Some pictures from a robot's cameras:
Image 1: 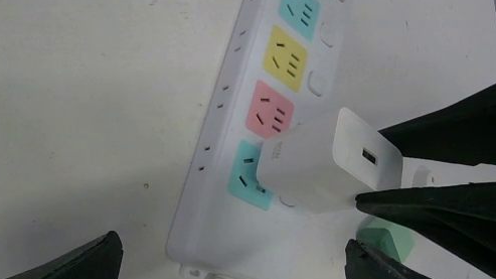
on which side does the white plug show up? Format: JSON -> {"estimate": "right"}
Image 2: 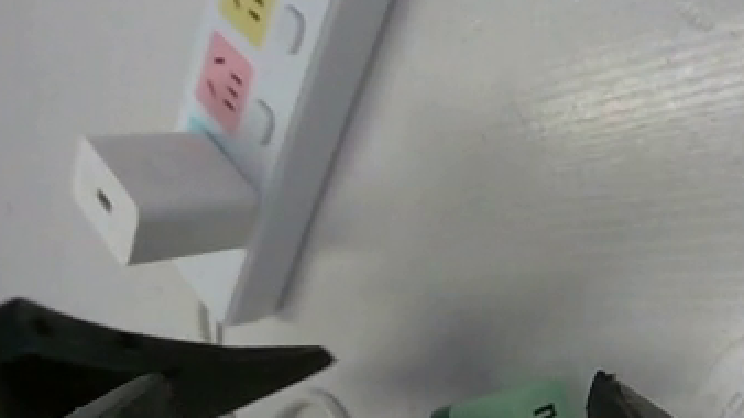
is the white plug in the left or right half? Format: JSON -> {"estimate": "left"}
